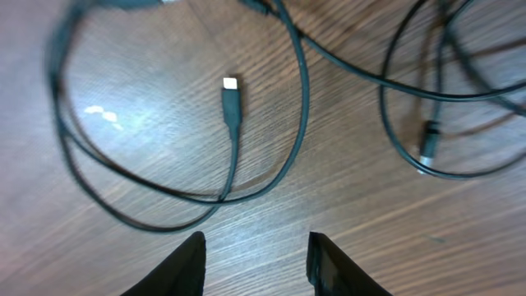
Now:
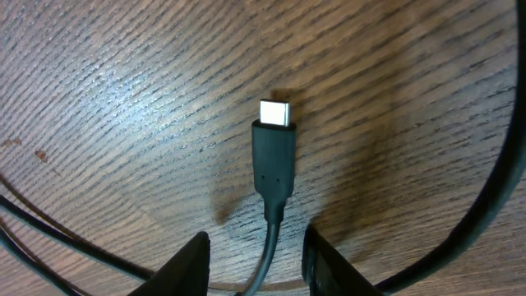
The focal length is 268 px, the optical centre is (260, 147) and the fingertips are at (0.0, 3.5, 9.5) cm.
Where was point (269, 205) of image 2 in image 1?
[231, 129]
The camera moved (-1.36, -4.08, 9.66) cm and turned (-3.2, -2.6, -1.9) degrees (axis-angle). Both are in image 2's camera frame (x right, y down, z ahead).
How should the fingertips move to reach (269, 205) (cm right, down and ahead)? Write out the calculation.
Match in image 1: (231, 129)
Lens distortion: small
With the camera's turn undone = (231, 129) rotated by (3.2, 2.6, 1.9) degrees = (244, 113)
Parallax in y = 113 − 205 = -92 px
Pixels from centre = 113 − 147 = -34 px
Depth = (focal length × move down − pixels from centre × move ahead) ÷ parallax = (268 × (-4.08) − (-34) × 9.66) ÷ (-92) = (-1093.44 − (-328.44)) ÷ (-92) = -765 ÷ (-92) = 8.3 cm
Right of the camera = (x − centre x) × depth ÷ focal length = (269 − 260) × 8.3 ÷ 268 = 0.3 cm
Down from the camera = (y − centre y) × depth ÷ focal length = (205 − 147) × 8.3 ÷ 268 = 1.8 cm
From the fingertips = (right, down, depth) − fingertips = (0.3, 1.8, 8.3) − (0.0, 3.5, 9.5) = (0.3, -1.7, -1.2) cm
Between the fingers? no
